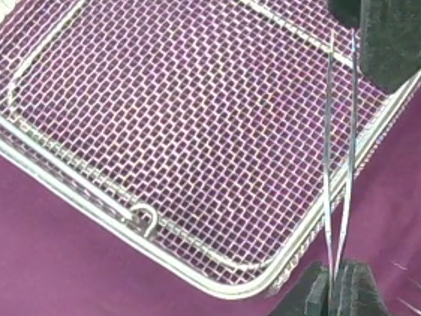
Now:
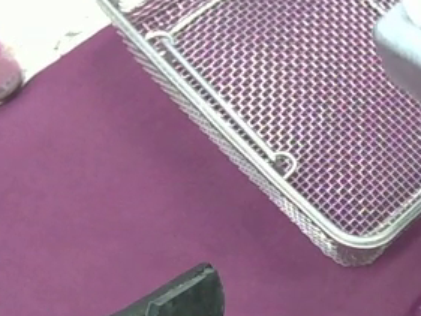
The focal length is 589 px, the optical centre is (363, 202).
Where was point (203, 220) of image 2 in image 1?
[90, 284]
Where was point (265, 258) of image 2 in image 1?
[165, 310]
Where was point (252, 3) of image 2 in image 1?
[97, 24]
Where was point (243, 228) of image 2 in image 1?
[135, 282]
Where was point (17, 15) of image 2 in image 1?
out of view
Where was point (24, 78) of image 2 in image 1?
out of view
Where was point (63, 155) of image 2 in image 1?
out of view
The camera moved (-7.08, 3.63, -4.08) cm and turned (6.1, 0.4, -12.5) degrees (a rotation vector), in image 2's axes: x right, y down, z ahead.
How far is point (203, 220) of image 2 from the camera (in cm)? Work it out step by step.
Same point in image 1: (90, 284)
Lens distortion: small
With the camera's turn undone = (90, 284) rotated by (-6.1, -0.4, 12.5) degrees = (62, 286)
Shift in x = 62 - 203 = -141 px
Pixels from centre = 62 - 363 = -301 px
Depth = (focal length × move right - pixels from centre × move ahead) / shift = (589 × (-7.08) - (-301) × (-4.08)) / (-141) = (-4170.12 - 1228.08) / (-141) = -5398.2 / (-141) = 38.3 cm
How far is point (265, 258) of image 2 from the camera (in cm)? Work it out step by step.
Same point in image 1: (165, 310)
Lens distortion: small
With the camera's turn undone = (165, 310) rotated by (-6.1, -0.4, 12.5) degrees = (130, 329)
Shift in x = 130 - 265 = -135 px
Pixels from centre = 130 - 363 = -233 px
Depth = (focal length × move right - pixels from centre × move ahead) / shift = (589 × (-7.08) - (-233) × (-4.08)) / (-135) = (-4170.12 - 950.64) / (-135) = -5120.76 / (-135) = 37.9 cm
